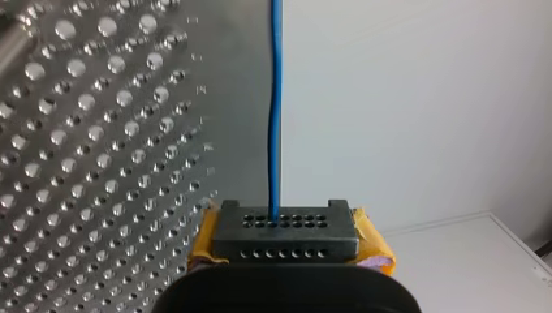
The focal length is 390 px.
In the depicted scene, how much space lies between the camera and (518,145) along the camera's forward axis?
133.8 cm

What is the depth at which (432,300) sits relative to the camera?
1.17 metres

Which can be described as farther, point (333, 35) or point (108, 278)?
point (333, 35)

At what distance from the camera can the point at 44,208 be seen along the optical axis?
0.25 metres

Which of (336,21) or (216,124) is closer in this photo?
(216,124)

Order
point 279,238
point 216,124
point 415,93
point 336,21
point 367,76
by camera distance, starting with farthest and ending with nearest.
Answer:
1. point 415,93
2. point 367,76
3. point 336,21
4. point 216,124
5. point 279,238

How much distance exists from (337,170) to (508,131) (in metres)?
0.59

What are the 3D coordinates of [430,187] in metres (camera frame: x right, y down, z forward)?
(0.519, 0.067, 1.338)

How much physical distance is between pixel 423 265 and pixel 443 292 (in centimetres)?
11.2

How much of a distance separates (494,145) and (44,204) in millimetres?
1369

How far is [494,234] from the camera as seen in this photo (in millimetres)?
1405

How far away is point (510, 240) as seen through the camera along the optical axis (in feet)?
4.52

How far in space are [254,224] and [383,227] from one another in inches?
53.17

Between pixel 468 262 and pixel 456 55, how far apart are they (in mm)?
669

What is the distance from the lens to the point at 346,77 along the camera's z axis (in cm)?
102.6

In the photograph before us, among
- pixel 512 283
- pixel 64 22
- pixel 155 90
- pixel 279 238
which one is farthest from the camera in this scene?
pixel 512 283

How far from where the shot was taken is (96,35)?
0.20m

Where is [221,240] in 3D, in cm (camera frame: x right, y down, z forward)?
(-1.5, 2.0, 10.6)

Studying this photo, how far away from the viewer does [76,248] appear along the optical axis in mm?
275

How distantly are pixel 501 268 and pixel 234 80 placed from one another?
1.34 m

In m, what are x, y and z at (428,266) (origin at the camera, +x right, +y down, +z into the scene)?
(0.492, 0.322, 1.281)

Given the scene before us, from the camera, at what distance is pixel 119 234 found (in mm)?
277

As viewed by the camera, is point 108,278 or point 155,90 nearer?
point 155,90
